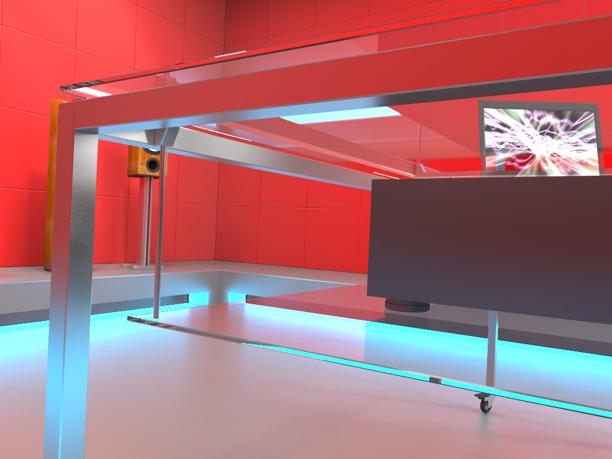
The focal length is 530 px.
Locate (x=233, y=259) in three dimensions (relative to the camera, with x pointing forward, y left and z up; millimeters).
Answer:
(4814, 660, -274)

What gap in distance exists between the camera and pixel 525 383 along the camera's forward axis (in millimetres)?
344

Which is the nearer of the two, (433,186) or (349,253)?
(433,186)

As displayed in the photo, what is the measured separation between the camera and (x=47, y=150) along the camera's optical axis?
3.54 meters

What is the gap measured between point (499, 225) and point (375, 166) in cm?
37

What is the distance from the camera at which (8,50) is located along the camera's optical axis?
331 cm

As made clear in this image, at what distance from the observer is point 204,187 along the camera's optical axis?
4789mm

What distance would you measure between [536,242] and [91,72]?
12.7 feet

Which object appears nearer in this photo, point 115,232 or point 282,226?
point 115,232

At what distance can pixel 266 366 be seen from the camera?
2.19 metres

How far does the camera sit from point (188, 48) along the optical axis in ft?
15.0

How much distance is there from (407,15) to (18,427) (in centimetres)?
362

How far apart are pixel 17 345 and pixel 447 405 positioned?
1859mm

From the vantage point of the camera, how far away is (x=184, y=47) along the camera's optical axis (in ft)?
14.9

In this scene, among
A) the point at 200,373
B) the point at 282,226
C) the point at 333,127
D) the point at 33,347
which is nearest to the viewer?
the point at 333,127

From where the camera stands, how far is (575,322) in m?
0.61

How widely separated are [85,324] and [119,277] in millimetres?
2806

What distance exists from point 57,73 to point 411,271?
3645mm

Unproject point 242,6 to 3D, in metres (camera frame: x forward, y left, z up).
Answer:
(4.83, 0.58, 2.03)

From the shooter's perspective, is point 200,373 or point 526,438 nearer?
point 526,438

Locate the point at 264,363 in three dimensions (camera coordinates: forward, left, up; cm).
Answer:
(224, 18, -56)

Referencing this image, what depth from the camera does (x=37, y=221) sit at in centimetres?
351

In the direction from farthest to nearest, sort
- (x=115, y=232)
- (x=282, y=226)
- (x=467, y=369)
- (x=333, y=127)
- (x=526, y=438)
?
1. (x=282, y=226)
2. (x=115, y=232)
3. (x=526, y=438)
4. (x=333, y=127)
5. (x=467, y=369)
